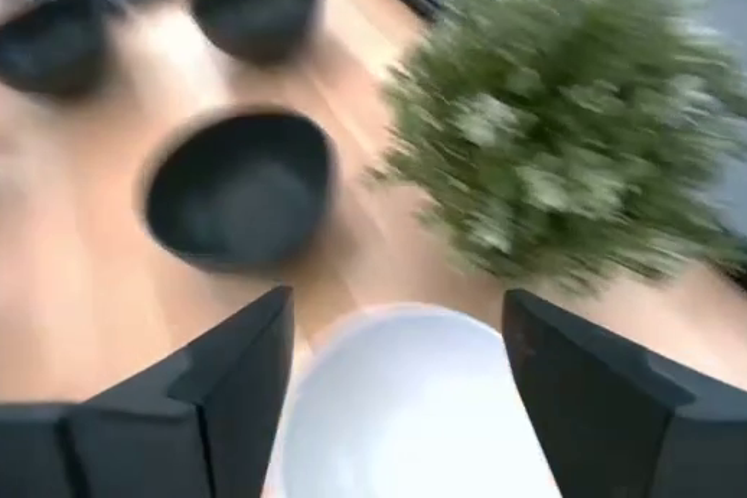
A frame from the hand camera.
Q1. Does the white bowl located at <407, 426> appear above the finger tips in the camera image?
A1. No.

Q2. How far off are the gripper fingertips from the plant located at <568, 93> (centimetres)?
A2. About 14.8 centimetres from the plant located at <568, 93>.

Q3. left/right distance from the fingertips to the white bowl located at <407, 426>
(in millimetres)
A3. Close to 26 millimetres right.

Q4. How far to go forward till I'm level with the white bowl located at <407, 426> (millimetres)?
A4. Approx. 142 millimetres.

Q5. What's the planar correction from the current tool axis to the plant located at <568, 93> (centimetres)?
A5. Move 8.4 centimetres right and 4.3 centimetres up.

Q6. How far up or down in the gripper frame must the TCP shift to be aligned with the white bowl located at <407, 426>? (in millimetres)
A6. It's 164 millimetres down.

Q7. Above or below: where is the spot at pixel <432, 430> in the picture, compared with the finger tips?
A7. The spot at pixel <432, 430> appears below the finger tips in the picture.

